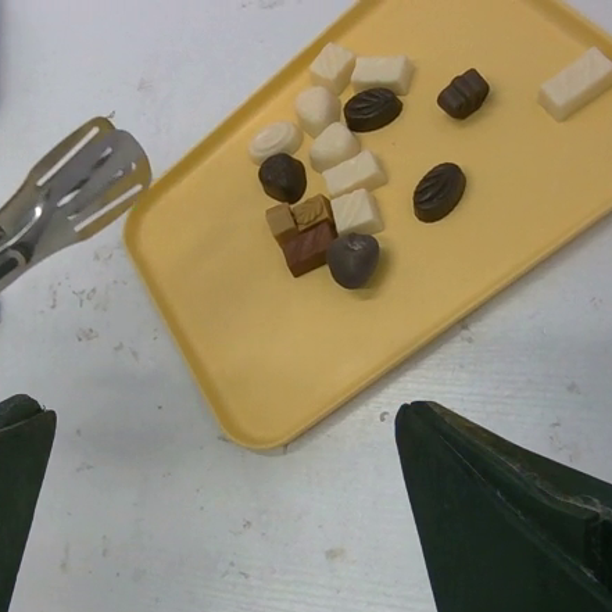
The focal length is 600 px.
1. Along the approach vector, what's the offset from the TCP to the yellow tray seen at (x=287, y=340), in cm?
15.8 cm
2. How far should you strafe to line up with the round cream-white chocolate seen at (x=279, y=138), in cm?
3.5 cm right
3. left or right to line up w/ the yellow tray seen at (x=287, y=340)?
Right
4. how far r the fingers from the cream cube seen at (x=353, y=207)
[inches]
9.7 in
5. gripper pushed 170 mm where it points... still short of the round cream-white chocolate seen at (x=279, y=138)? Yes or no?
Yes
